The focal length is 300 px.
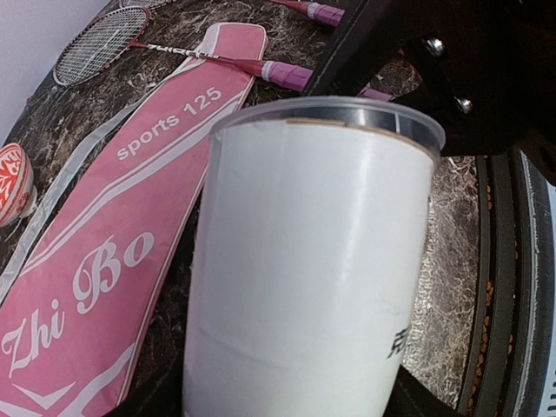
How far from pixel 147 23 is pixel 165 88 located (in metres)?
0.222

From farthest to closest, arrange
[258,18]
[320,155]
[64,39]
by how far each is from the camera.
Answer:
[64,39], [258,18], [320,155]

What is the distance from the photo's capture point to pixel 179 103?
0.994 feet

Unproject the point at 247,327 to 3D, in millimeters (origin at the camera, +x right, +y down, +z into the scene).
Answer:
(-5, 23, 55)

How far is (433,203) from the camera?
226mm

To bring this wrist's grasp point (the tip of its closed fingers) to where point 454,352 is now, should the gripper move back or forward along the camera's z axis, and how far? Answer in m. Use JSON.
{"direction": "forward", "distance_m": 0.086}

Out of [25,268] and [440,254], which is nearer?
[440,254]

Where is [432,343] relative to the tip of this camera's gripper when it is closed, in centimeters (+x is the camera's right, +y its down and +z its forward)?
(11.9, 4.6, 9.3)

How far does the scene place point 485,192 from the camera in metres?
0.222

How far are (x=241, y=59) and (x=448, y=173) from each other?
24.5 cm

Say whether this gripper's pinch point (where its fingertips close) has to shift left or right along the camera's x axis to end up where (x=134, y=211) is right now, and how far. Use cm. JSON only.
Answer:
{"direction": "left", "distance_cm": 12.9}

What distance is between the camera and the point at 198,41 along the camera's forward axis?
36.5 cm

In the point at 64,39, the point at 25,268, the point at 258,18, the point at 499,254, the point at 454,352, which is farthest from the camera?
the point at 64,39

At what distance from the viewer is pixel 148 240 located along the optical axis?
0.245 meters

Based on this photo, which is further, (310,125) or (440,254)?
(440,254)

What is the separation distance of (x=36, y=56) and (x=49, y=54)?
3.8 cm

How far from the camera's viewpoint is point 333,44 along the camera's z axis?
0.083 metres

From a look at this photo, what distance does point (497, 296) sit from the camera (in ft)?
0.615

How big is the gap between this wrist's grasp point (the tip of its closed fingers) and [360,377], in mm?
47

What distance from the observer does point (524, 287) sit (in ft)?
0.601

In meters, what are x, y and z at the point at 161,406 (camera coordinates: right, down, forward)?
(-0.030, 0.055, 0.067)

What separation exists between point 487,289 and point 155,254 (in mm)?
281

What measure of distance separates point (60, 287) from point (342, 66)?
310 millimetres

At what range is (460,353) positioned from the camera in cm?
17.7

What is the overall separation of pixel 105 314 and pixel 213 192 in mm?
233

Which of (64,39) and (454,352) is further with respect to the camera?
(64,39)

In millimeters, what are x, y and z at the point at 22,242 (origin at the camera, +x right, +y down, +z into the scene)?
(-303, 40, 275)
